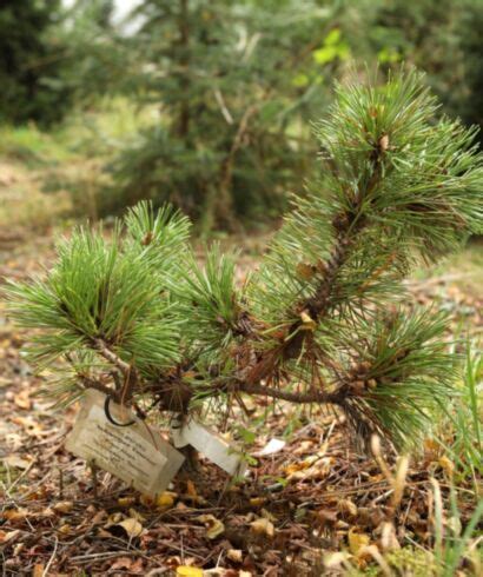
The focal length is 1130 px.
the plant label tag at (123, 445) real-world length ... 3.5 in.
camera range to the plant label tag at (123, 445) ... 35.6 in.
